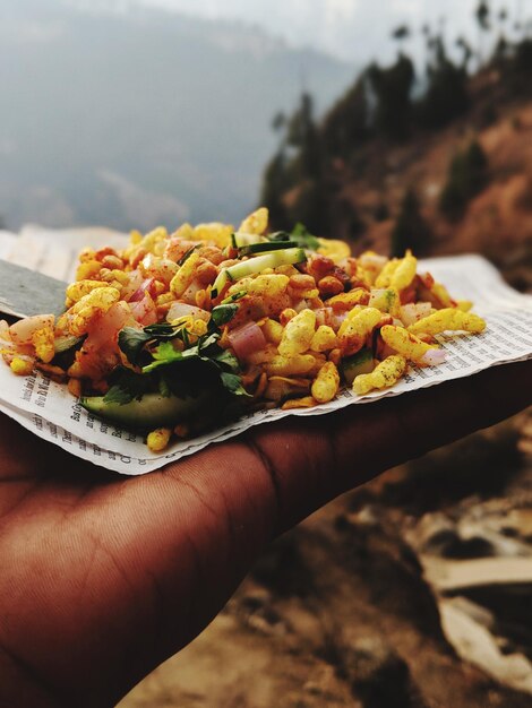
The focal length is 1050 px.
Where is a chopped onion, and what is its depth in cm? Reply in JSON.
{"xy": [29, 327], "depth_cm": 31.1}
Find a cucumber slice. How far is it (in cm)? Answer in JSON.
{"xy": [147, 409], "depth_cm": 30.3}
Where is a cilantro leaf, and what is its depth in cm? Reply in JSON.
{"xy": [297, 238], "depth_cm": 39.3}
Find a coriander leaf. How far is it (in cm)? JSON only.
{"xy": [127, 386], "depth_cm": 30.5}
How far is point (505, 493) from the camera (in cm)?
44.5
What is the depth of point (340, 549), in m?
0.430
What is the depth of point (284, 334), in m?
0.310
